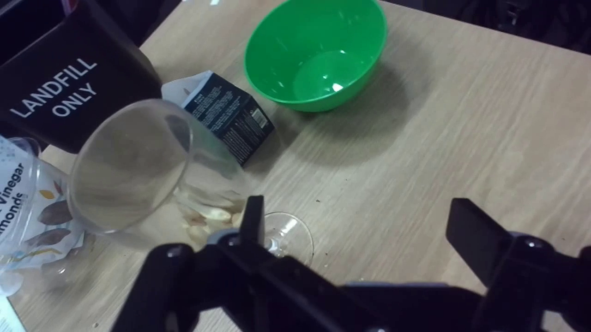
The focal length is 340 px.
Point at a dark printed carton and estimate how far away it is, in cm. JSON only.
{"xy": [231, 120], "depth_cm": 35.6}
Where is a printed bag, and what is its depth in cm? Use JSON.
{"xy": [51, 212], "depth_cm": 39.5}
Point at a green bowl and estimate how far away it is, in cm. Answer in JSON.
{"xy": [318, 60], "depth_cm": 42.5}
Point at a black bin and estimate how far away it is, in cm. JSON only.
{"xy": [69, 87], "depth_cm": 40.5}
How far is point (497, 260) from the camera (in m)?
0.124
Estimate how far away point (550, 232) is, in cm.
26.8
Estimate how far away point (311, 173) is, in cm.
36.8
